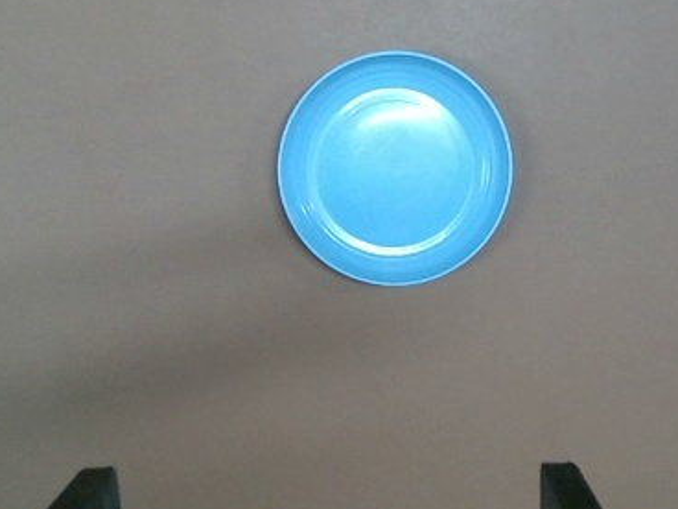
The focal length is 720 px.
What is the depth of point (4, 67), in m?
0.596
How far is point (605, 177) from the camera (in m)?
0.627
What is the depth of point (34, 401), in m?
0.639
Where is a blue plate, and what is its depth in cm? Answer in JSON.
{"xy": [395, 155], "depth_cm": 61.2}
